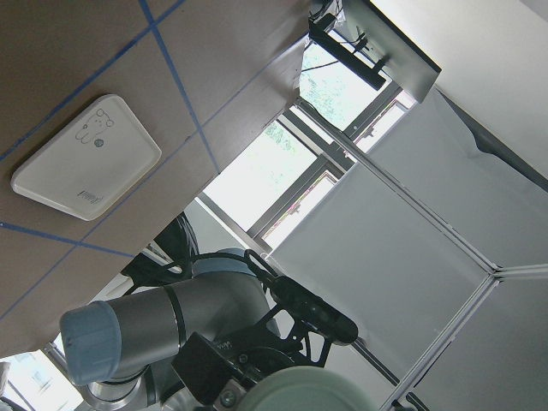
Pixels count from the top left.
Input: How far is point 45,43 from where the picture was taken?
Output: Point 45,43 sits about 486 millimeters away.
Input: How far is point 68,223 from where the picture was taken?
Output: Point 68,223 sits about 838 millimeters away.
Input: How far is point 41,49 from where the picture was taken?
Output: Point 41,49 sits about 488 millimeters away.
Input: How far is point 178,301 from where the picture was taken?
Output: Point 178,301 sits about 440 millimeters away.
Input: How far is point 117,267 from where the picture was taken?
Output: Point 117,267 sits about 1265 millimeters away.
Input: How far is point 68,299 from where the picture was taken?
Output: Point 68,299 sits about 1139 millimeters away.
